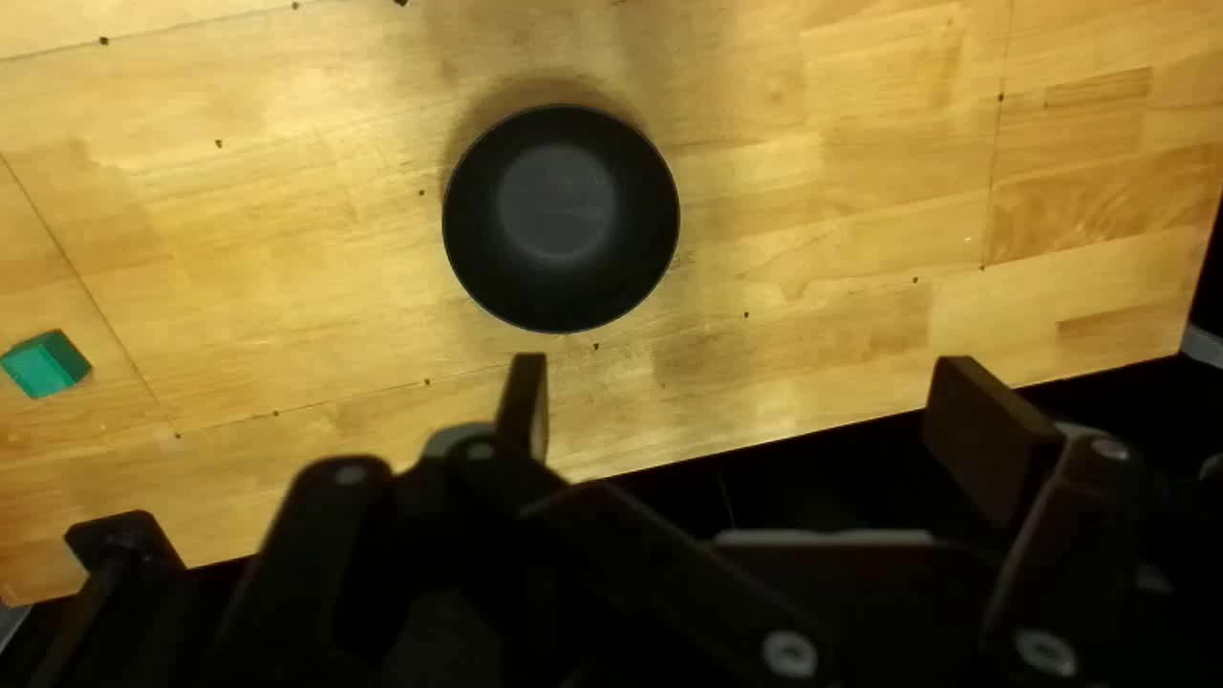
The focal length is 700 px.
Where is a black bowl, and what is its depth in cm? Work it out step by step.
Position in the image: (560, 221)
Endpoints: (441, 219), (679, 219)
Size in the image = 679 − 441 = 238 px
Actual size ≈ 17.0 cm
Distance = focal length × actual size ÷ size in the image = 700 × 17.0 ÷ 238 = 50.0 cm
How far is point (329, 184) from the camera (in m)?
0.517
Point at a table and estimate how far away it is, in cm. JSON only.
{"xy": [860, 238], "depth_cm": 58.8}
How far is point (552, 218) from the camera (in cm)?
53.7
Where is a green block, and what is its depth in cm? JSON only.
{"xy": [45, 365], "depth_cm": 53.0}
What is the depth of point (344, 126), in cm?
50.1
